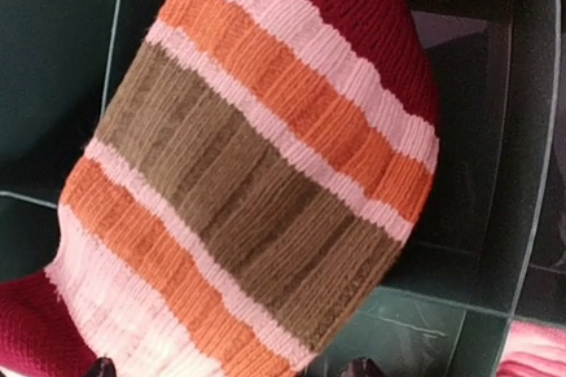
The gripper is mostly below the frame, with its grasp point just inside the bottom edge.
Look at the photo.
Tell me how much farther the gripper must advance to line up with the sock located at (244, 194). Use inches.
Roughly 1.6in ahead of the tips.
